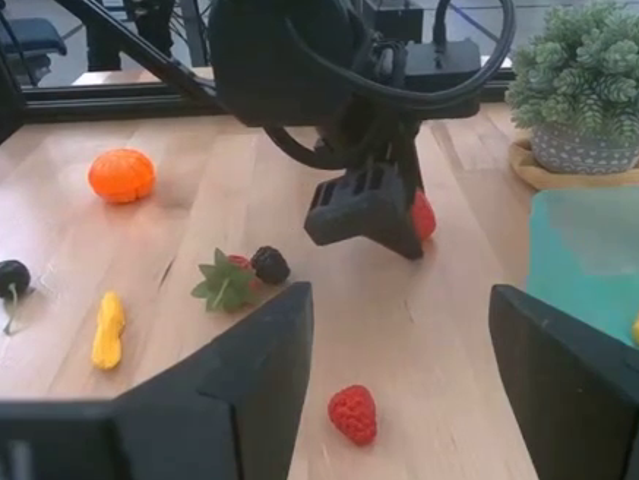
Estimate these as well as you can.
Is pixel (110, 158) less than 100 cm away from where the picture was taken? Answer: yes
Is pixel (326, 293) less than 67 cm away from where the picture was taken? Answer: yes
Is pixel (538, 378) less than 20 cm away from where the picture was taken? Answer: yes
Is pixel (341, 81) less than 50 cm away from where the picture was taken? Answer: yes
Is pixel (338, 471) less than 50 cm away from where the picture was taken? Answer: yes
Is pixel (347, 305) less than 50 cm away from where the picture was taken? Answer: yes
